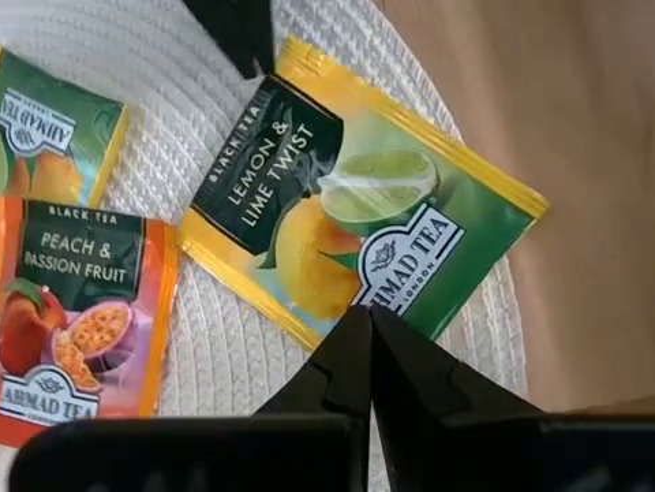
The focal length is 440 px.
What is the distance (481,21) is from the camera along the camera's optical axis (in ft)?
0.37

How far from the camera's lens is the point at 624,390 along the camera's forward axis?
9.8cm

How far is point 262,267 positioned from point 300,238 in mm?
13

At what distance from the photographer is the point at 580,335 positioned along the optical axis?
10.1 centimetres

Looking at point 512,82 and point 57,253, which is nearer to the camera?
point 512,82

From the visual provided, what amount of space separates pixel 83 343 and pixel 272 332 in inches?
2.29

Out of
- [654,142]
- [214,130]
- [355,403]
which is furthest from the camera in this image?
[214,130]

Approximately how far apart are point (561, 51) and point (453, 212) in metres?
0.05

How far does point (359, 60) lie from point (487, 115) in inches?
1.45

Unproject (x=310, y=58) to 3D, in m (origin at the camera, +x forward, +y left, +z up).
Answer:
(0.119, 0.005, 0.051)

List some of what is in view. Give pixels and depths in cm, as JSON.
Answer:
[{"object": "orange peach packet", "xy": [67, 321], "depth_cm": 13.1}]

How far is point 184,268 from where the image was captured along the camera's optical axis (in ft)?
0.42

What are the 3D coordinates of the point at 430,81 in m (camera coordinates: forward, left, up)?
(0.115, -0.027, 0.043)

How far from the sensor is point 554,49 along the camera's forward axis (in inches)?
4.27

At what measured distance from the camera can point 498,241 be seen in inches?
4.05

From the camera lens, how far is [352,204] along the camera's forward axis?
11.2 cm

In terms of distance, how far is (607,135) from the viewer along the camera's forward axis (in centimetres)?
10.4

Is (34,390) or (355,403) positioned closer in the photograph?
(355,403)
